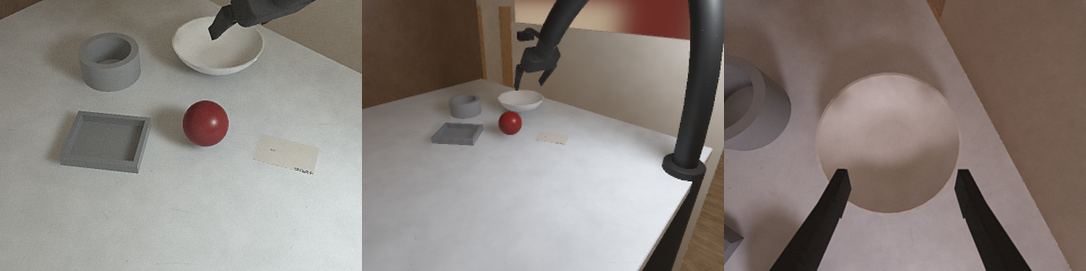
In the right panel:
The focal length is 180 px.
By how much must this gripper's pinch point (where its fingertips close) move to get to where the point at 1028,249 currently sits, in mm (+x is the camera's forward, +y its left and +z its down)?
(80, -149, 103)

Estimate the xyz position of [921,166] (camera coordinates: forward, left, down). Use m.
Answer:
(0.221, -0.020, 0.039)

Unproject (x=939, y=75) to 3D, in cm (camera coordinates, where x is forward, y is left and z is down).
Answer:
(25.8, -5.0, -8.7)

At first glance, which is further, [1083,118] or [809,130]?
[1083,118]

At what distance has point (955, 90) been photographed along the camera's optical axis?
25.4 centimetres

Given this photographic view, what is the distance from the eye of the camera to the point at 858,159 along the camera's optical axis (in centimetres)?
22.1

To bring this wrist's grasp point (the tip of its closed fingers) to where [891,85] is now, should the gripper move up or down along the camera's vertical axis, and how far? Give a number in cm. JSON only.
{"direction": "up", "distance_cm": 9.4}

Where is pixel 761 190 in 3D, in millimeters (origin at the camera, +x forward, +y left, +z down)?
(214, 170, 65)

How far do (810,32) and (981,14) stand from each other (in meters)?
0.429

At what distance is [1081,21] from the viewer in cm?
28.5

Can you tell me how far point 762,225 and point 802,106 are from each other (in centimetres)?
14.7

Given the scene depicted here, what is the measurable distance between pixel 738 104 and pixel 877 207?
22.6 centimetres

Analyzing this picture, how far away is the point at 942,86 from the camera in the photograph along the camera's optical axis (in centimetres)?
25.4

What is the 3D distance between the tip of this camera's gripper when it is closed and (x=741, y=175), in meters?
0.212

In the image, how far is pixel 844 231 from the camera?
209mm

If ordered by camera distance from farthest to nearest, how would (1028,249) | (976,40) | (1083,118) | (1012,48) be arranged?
(976,40) → (1012,48) → (1083,118) → (1028,249)

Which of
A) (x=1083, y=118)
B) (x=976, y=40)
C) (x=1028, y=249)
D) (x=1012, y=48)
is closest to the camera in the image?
(x=1028, y=249)

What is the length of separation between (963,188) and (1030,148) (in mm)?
477

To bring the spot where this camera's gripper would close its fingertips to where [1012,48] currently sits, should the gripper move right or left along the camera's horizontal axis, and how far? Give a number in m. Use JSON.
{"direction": "right", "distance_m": 0.253}

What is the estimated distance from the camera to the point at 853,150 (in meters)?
0.221

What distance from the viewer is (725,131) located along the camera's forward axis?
0.179 metres

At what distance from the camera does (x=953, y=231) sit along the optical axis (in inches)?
8.45

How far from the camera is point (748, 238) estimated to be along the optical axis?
202 mm

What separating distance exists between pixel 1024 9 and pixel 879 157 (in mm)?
414

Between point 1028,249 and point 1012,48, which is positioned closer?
point 1028,249

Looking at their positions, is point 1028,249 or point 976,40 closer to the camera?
point 1028,249

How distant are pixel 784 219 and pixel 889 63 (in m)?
0.238
